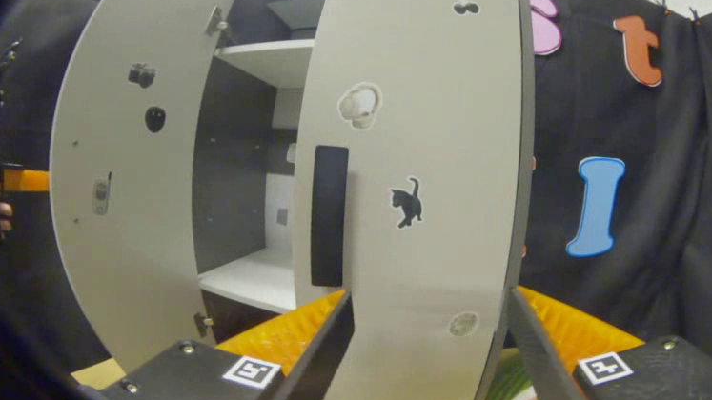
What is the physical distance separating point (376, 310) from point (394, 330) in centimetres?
4.2

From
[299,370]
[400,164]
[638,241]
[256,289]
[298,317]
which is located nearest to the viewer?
[299,370]

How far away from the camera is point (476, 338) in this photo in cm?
34.9

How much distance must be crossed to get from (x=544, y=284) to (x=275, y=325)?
0.808m

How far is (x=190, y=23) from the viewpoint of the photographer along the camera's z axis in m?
0.330

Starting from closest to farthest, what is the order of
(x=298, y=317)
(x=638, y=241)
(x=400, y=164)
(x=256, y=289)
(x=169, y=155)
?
(x=298, y=317), (x=400, y=164), (x=169, y=155), (x=256, y=289), (x=638, y=241)

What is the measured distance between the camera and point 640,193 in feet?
1.897

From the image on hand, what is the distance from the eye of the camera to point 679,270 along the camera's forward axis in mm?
561

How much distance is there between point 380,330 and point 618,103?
2.732 ft

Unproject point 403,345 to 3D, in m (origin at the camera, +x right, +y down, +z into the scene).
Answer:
(0.048, 0.210, 0.345)

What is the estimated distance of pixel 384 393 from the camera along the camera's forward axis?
36.4cm

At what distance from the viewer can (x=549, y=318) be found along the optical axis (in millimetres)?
105

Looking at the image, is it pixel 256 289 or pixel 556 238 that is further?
pixel 556 238

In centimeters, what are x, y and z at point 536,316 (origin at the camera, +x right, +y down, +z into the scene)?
(7.3, 6.1, 10.7)

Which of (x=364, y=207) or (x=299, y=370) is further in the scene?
(x=364, y=207)

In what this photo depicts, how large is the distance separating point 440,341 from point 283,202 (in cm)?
50.2

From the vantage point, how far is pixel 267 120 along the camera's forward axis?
2.168 ft

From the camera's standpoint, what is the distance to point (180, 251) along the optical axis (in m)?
0.429

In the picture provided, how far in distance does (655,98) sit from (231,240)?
117.7 cm

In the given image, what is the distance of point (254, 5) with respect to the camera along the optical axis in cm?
45.7

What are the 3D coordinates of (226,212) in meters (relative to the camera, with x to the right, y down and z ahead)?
(-0.260, 0.034, 0.572)

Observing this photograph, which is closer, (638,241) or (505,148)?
(505,148)

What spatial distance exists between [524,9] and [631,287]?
37.21 inches
